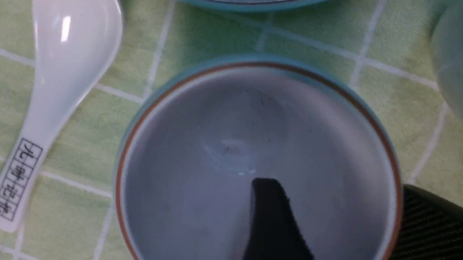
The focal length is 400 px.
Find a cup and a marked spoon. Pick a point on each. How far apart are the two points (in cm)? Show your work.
Cup: pixel (221, 136), depth ≈ 15.1 cm
Marked spoon: pixel (57, 74), depth ≈ 16.7 cm
Gap across the image ≈ 7.1 cm
Depth gap = 16.7 - 15.1 = 1.6 cm
Total distance = √(gap across the image² + depth gap²) = √(7.1² + 1.6²) = 7.3 cm
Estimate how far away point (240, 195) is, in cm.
14.8
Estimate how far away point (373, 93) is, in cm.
16.2
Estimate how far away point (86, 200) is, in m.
0.186
